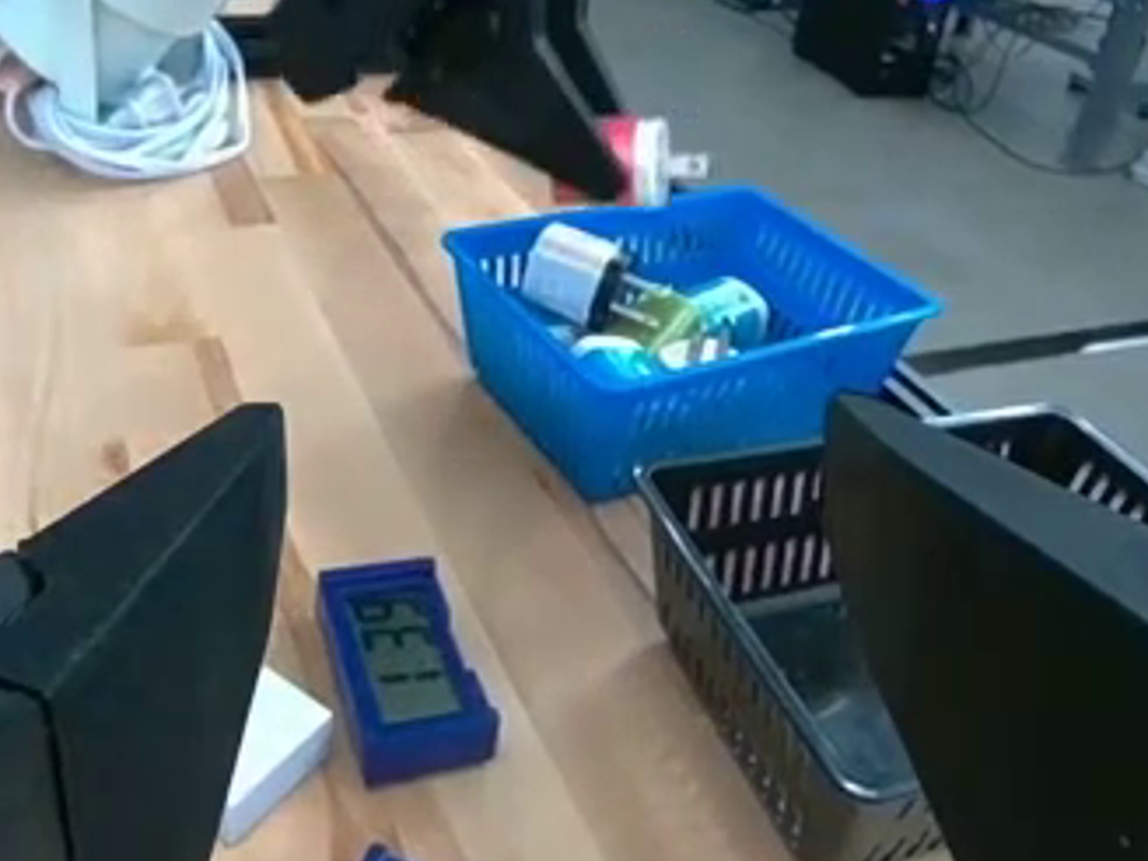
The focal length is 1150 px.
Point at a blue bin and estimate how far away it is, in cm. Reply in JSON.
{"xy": [603, 421], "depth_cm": 36.5}
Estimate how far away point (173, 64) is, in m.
0.632
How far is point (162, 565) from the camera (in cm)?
7.5
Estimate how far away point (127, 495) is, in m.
0.085
